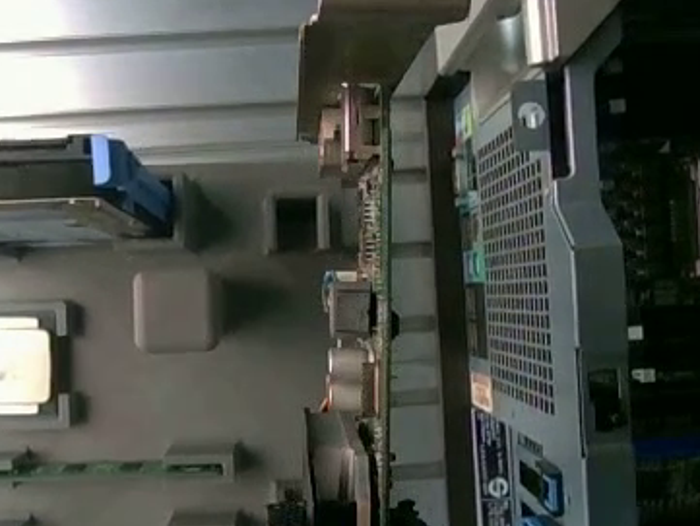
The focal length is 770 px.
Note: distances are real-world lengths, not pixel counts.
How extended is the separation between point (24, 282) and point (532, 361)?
0.26 metres

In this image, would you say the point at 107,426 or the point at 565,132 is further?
the point at 107,426

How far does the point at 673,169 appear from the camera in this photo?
409 millimetres

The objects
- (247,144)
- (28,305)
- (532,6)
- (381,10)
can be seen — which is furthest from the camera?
(247,144)

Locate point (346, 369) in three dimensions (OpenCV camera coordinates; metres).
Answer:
(-0.001, 0.022, 0.157)

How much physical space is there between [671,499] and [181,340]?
0.28 metres

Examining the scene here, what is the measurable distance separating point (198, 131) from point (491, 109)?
16.1 centimetres

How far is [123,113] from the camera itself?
16.14 inches

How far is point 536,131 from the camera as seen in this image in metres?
0.27

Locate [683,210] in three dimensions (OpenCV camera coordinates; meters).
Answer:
(0.174, -0.027, 0.408)

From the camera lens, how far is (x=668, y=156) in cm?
40.9

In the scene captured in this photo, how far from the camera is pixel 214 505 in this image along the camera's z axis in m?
0.40

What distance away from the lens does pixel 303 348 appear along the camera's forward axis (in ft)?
1.33

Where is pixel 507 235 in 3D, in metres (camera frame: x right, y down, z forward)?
(0.065, -0.011, 0.325)

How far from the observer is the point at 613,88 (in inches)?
15.80

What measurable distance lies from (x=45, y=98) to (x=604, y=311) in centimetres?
31.1

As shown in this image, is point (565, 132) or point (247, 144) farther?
point (247, 144)

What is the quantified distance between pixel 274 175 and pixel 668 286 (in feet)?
0.70

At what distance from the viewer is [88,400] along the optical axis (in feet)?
1.29

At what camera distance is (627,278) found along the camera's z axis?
0.41m

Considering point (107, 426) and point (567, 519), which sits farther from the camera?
point (107, 426)

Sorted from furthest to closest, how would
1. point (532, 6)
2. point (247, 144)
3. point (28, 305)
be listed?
point (247, 144) > point (28, 305) > point (532, 6)

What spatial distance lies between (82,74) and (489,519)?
32.1 cm
